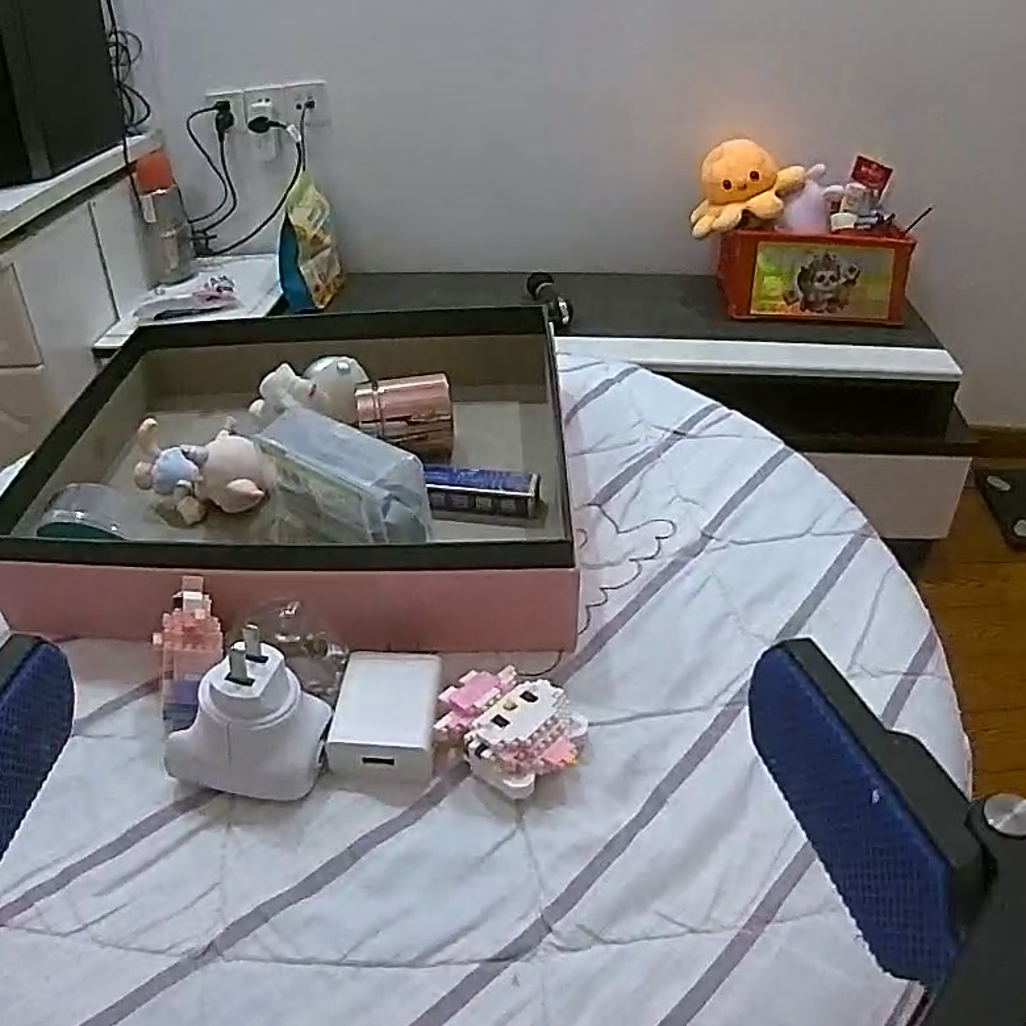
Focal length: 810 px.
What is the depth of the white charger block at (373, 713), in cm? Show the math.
Real size ≈ 3.9 cm
Edges: (334, 709), (435, 720)
Size in the image = √((435 − 334)² + (720 − 709)²) = 102 px
Distance from the camera = focal length × real size / size in the image = 810 × 3.9 / 102 = 31.0 cm
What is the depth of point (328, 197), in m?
1.545
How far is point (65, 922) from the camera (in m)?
0.229
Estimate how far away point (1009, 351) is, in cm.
138.0
